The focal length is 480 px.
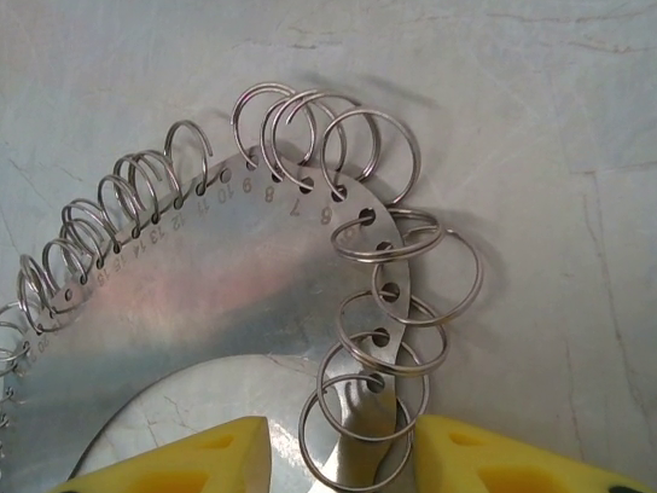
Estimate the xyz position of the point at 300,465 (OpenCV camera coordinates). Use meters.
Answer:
(-0.007, 0.051, 0.108)

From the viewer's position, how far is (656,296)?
0.257 ft

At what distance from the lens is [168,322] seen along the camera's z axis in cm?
13.9

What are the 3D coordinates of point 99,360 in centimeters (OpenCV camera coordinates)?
(-7.4, 3.7, 15.2)

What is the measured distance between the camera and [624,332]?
80 millimetres

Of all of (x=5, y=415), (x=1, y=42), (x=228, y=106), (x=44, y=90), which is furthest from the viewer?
(x=1, y=42)

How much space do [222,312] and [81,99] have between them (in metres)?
0.117

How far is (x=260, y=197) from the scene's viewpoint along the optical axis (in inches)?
5.01

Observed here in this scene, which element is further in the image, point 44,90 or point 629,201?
point 44,90

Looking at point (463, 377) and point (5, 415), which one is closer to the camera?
point (463, 377)

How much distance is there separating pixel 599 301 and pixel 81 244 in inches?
6.13

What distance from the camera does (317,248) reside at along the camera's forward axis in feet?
0.376

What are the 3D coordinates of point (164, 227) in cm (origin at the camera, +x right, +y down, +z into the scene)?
(-5.0, -0.6, 14.5)

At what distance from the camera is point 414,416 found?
3.78 inches

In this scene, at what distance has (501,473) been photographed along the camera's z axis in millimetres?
69

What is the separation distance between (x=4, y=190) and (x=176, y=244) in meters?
0.119

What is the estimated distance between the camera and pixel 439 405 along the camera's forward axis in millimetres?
94

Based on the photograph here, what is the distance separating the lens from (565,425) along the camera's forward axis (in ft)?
0.269

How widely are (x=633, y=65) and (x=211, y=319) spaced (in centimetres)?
11.1

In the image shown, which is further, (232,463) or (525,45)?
(525,45)

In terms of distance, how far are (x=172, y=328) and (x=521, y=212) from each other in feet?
0.325

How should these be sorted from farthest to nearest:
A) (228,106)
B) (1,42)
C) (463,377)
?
(1,42) > (228,106) > (463,377)

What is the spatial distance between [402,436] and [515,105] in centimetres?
7.2
